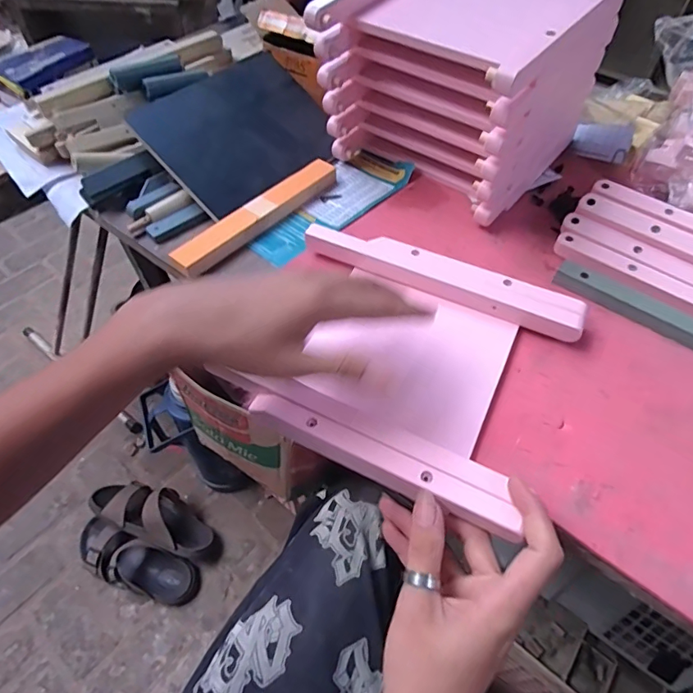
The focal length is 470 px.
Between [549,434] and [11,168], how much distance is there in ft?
2.186

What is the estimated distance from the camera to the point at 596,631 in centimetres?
57.1

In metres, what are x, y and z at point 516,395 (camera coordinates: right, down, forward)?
(0.133, 0.039, 0.365)

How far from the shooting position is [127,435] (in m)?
1.098

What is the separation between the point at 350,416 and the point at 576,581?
426mm

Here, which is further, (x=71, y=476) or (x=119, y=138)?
(x=71, y=476)

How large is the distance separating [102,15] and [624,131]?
802 mm

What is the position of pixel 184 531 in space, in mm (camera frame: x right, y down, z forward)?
(-327, 375, 944)

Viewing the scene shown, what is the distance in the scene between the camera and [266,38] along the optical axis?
23.43 inches

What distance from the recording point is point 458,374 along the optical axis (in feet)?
1.208

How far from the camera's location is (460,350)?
0.379m

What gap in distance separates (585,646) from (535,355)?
47.8 cm

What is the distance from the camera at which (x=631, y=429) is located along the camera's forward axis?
0.349 m

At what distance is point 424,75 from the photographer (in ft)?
1.623

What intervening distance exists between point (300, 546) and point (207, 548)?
0.476 meters

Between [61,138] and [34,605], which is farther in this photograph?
[34,605]

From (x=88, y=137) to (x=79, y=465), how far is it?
787 millimetres

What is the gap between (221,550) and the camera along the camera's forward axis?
3.173 feet

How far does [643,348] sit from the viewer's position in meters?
0.387

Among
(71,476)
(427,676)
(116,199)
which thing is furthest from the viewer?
(71,476)

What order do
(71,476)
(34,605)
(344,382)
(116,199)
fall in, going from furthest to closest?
(71,476), (34,605), (116,199), (344,382)

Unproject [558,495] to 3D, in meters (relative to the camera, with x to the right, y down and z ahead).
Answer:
(0.145, 0.102, 0.318)
